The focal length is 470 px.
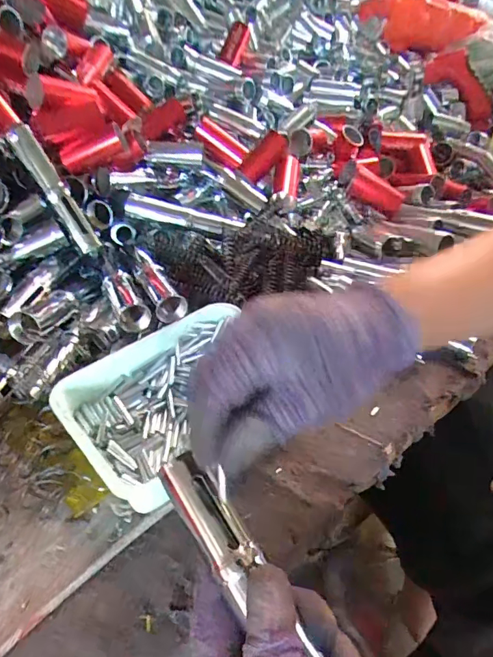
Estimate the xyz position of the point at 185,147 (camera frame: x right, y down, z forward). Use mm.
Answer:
(-68, -202, 531)

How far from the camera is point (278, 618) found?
0.659 feet

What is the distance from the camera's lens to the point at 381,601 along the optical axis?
678mm

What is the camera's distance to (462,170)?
0.667 meters

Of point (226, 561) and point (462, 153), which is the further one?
point (462, 153)

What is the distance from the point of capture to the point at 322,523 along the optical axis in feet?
1.054

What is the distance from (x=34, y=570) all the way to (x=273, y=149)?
0.480 metres

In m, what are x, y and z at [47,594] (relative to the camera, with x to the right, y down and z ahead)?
(-0.122, 0.163, 0.283)

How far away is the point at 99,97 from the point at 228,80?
0.188 metres

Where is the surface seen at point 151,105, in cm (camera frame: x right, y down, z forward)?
(-11.0, -25.7, 55.0)

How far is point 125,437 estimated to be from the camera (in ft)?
1.169

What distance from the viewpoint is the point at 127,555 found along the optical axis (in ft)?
0.981

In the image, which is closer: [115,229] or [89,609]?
[89,609]

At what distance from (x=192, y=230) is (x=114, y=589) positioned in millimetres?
343

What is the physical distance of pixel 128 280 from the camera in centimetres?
43.3

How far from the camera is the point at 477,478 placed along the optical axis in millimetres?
506

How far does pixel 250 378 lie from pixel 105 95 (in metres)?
0.425

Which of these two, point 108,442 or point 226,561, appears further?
point 108,442

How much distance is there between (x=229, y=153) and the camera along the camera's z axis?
1.801ft

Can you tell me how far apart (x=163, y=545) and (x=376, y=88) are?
0.713 meters

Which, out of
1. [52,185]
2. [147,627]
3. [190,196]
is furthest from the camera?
[190,196]

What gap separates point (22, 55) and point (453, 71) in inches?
25.89

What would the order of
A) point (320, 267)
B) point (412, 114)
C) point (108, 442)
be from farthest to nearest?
point (412, 114), point (320, 267), point (108, 442)
